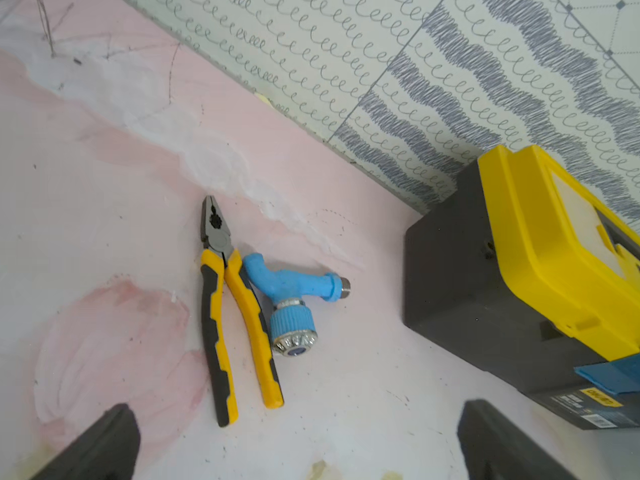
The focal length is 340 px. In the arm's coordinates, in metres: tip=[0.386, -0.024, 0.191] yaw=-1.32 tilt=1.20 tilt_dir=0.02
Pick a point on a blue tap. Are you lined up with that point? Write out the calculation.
Blue tap: at (289, 296)
Going straight down, the gripper lands at: (164, 475)
Offset right in the picture: about 0.070 m
Offset up in the picture: about 0.121 m
Picture right, in the arm's axes = (cos(yaw), sin(yaw)) = (cos(-1.32), sin(-1.32)) = (0.248, -0.969)
Picture up, in the arm's axes = (-sin(yaw), cos(yaw)) = (0.969, 0.248)
Move = offset right * picture right + offset up * picture up = 0.070 * (0.248, -0.969) + 0.121 * (0.969, 0.248) = (0.135, -0.038) m
Goal = tip + move = (0.386, -0.024) + (0.135, -0.038) = (0.521, -0.062) m
Distance to move = sqrt(0.135^2 + (-0.038)^2) = 0.140 m
Lined up (within 0.02 m)? 0.140 >= 0.02, so no
